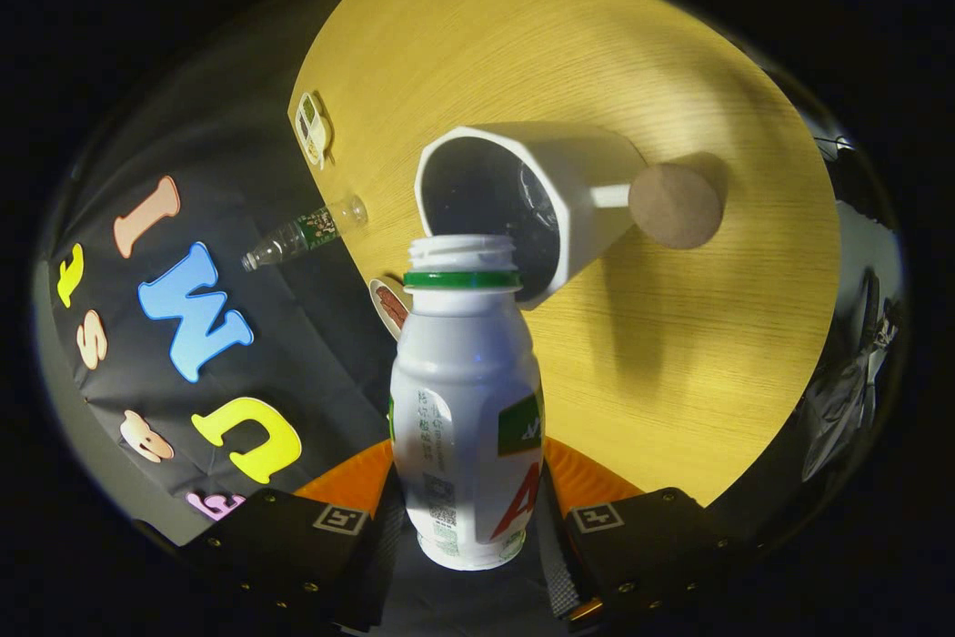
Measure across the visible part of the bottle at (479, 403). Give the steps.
Actual span ≈ 4.9 cm
Edges: (392, 403), (542, 403)
Span in pixels = 542 - 392 = 150 px
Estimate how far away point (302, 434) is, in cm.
70.1
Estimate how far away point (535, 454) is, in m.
0.10
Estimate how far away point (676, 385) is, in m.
0.26
